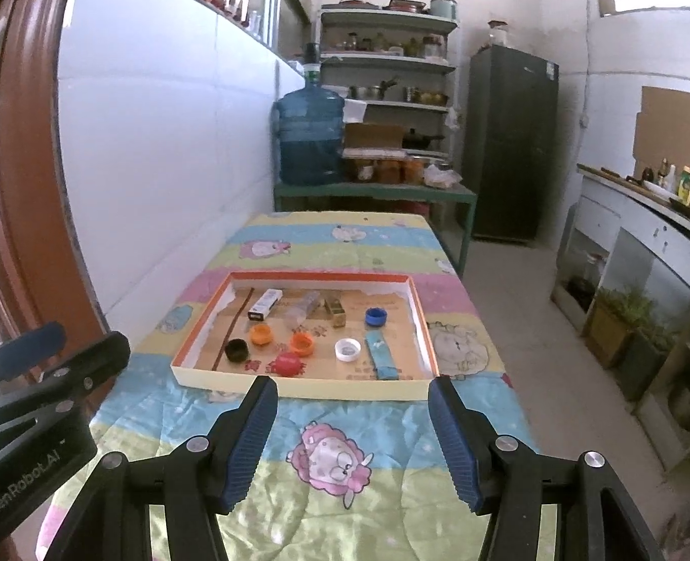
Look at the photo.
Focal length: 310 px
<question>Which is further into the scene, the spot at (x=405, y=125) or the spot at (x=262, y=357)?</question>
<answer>I think the spot at (x=405, y=125).</answer>
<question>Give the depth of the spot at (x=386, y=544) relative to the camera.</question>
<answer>Maybe 7.1 inches.</answer>
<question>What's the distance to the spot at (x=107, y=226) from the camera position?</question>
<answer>Depth: 12.4 inches.</answer>
